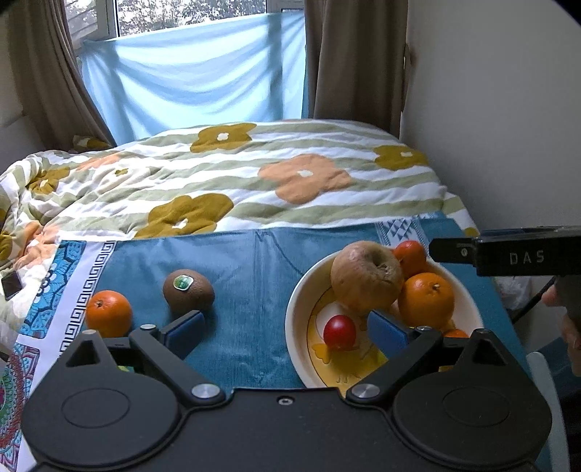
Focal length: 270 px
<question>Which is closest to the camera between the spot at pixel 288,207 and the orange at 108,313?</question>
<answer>That's the orange at 108,313.</answer>
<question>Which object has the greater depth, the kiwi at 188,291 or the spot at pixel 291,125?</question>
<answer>Looks like the spot at pixel 291,125.</answer>
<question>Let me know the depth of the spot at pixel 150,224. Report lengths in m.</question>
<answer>About 0.709 m from the camera.</answer>
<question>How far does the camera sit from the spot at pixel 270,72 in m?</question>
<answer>It's roughly 1.264 m from the lens.</answer>
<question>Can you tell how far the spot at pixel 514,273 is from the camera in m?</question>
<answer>Its depth is about 0.124 m.</answer>
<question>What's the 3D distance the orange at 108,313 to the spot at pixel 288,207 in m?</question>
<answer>My estimate is 0.576 m.</answer>
